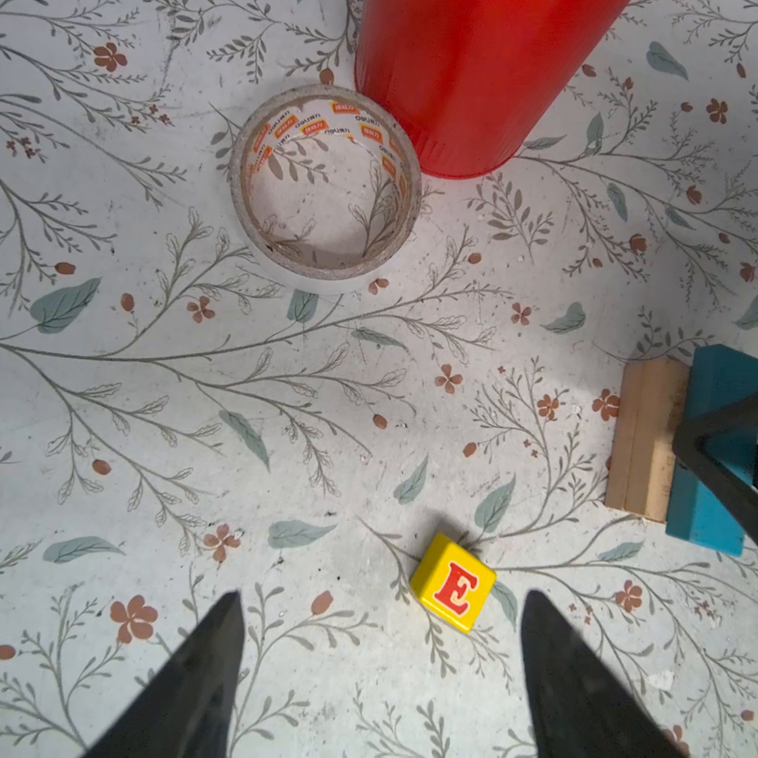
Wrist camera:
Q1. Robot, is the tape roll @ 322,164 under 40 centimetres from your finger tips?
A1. Yes.

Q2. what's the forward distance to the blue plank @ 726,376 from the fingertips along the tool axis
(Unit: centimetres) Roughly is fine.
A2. The axial distance from the jaws to the blue plank @ 726,376 is 12 centimetres.

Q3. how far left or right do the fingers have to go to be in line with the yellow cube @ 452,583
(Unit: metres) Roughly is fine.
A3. The left-right offset of the yellow cube @ 452,583 with respect to the end effector is 0.03 metres right.

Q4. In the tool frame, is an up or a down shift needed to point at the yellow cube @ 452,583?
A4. For pointing at the yellow cube @ 452,583, the required vertical shift in the gripper frame is down.

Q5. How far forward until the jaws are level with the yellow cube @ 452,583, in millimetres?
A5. In the gripper's forward direction, the gap from the tips to the yellow cube @ 452,583 measures 77 millimetres.

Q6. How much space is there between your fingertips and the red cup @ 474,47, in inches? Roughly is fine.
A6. The gap from the gripper tips to the red cup @ 474,47 is around 7 inches.

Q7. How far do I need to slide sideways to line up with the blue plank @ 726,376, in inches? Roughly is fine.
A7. In the left-right direction, the blue plank @ 726,376 is displaced from the claw by 7 inches right.

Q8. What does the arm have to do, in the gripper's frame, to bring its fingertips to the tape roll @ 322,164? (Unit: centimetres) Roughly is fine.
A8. The hand-frame displacement from the fingertips to the tape roll @ 322,164 is 3 centimetres left, 7 centimetres up and 19 centimetres forward.

